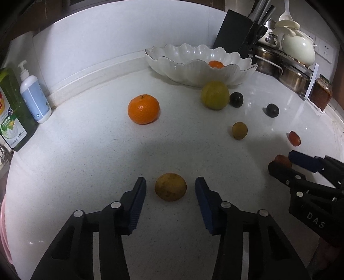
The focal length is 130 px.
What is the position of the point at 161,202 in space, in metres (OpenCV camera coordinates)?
(-0.008, 0.053, 0.117)

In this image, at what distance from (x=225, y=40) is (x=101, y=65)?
41.0 cm

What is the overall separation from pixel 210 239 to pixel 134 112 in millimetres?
169

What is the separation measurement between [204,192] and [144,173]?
2.84 inches

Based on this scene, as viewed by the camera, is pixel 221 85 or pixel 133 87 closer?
pixel 221 85

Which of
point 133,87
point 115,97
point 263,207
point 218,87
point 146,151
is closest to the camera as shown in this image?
point 263,207

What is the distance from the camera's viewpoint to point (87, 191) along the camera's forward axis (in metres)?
0.123

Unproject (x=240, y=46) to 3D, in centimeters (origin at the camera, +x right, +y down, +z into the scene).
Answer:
(22.4, -31.8, 28.6)

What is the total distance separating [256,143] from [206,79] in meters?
0.142

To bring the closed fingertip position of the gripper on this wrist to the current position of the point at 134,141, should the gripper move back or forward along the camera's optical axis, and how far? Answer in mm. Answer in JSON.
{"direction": "forward", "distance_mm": 37}

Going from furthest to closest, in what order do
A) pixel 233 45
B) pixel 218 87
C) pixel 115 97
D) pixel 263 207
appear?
pixel 233 45
pixel 115 97
pixel 218 87
pixel 263 207

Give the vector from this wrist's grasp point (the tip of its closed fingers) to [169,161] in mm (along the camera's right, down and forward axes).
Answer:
(-1, -17, 16)

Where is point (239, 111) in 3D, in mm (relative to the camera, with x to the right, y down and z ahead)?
(122, -61, 206)

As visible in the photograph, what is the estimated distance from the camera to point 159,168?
14.2 cm

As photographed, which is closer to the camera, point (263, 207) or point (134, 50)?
point (263, 207)

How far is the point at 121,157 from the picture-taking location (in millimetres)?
152

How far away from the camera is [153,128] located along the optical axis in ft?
0.596

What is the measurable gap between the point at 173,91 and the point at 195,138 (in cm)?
13.3

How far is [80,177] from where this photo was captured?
0.133 metres

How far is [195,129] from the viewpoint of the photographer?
0.583 feet

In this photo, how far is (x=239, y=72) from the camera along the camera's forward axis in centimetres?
19.5

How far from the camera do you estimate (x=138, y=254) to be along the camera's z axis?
3.32 inches

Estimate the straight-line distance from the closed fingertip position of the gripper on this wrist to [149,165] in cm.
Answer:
3.0

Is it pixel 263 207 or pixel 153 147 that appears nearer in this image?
pixel 263 207

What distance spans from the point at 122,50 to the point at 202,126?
331mm

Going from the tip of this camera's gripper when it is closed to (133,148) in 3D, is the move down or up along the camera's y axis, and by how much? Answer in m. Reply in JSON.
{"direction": "up", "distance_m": 0.032}

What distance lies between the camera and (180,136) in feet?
0.558
